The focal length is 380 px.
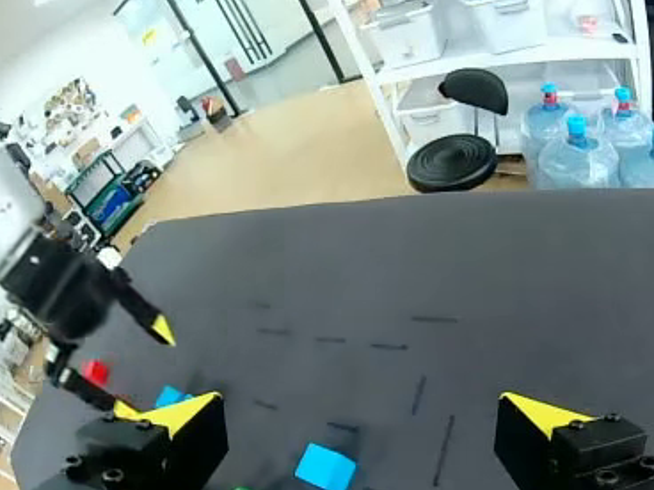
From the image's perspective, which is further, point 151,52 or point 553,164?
point 151,52

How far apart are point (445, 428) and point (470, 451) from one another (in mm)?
28

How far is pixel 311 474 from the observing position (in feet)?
0.790

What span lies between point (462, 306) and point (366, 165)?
1.865m

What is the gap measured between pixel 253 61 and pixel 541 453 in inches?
165.60

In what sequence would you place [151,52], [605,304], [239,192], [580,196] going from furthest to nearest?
[151,52]
[239,192]
[580,196]
[605,304]

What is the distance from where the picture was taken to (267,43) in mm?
3430

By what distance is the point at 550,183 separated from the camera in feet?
3.152

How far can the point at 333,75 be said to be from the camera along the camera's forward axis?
11.192ft

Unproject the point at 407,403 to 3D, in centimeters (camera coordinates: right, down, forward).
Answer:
(6.3, 12.8, 27.9)

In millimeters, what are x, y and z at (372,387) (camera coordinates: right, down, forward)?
(37, 123, 306)

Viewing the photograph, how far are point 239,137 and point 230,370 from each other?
3.627m

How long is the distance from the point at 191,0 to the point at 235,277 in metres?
4.159

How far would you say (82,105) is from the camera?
3.677 metres

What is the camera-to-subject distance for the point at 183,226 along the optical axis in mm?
778

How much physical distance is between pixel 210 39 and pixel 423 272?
4248 millimetres

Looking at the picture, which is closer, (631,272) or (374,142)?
(631,272)

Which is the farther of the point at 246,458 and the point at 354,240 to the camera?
the point at 354,240

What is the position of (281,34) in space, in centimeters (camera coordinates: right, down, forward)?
(-50.2, -208.5, 330.0)

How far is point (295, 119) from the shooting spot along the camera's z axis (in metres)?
3.286

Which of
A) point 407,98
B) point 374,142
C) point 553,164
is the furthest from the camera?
point 374,142

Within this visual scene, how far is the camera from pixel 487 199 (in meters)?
0.405

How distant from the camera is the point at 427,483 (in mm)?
224
